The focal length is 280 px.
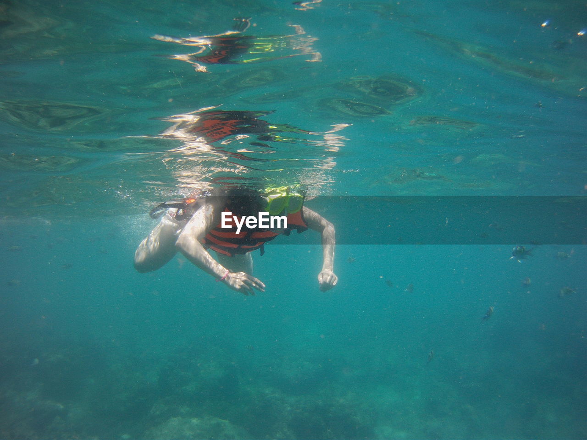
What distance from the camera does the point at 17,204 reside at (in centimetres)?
2077

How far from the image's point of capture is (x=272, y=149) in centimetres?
974

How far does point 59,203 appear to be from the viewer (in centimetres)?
2117

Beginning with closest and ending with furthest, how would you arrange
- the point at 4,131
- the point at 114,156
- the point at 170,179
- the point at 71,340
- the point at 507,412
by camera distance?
the point at 4,131
the point at 114,156
the point at 170,179
the point at 507,412
the point at 71,340

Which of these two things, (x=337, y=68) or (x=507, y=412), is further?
(x=507, y=412)

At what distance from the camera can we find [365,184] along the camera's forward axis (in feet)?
53.6

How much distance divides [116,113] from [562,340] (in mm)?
43186

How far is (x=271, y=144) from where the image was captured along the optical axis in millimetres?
9281

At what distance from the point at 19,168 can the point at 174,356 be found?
1567 centimetres

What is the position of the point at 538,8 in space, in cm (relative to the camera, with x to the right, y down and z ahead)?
(398, -344, 459)

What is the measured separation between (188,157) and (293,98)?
16.8 ft

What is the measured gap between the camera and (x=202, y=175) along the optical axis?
41.4ft

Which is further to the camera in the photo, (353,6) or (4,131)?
(4,131)

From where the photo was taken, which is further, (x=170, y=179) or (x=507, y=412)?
(x=507, y=412)

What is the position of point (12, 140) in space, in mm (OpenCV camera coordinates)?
(-8934, -2545, 8977)

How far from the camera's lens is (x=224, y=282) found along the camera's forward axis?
161 inches

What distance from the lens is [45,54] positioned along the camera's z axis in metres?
5.00

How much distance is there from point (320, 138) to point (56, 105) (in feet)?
23.2

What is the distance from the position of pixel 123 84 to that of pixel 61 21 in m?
1.64

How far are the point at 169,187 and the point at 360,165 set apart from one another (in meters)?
10.1

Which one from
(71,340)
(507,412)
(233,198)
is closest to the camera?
(233,198)

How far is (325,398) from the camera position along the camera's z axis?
50.2 feet

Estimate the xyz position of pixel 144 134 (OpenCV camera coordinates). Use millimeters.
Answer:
(-4450, -2550, 8414)
